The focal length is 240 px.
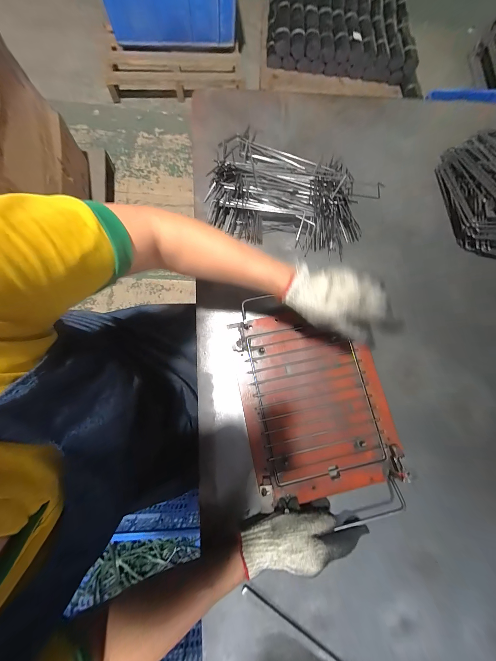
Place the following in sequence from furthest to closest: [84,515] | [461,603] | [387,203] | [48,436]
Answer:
[387,203]
[461,603]
[84,515]
[48,436]

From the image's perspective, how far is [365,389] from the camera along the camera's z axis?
408 millimetres

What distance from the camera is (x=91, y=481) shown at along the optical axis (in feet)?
0.780

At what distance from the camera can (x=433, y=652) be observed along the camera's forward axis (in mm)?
350

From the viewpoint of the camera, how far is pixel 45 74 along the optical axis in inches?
57.13

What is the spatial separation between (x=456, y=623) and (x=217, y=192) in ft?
2.703

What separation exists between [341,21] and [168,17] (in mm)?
1018

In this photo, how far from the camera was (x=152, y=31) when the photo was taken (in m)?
1.365

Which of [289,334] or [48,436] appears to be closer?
[48,436]

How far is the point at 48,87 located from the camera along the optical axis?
1468 millimetres

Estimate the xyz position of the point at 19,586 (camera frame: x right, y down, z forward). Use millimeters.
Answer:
(-171, 192, 176)

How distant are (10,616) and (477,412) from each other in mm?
658

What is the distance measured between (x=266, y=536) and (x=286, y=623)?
0.503ft

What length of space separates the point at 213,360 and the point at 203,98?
0.634 metres

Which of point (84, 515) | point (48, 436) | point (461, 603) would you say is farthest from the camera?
point (461, 603)

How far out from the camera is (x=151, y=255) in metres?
0.271

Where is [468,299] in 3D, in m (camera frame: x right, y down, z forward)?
(0.408, -0.057, 0.435)

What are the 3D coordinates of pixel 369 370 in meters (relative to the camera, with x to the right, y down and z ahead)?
(0.216, 0.071, 0.417)

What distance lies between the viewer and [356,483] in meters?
0.371

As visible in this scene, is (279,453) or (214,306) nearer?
(279,453)

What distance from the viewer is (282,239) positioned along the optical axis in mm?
478

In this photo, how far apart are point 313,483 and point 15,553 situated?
0.348 meters

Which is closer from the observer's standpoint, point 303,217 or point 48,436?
point 48,436
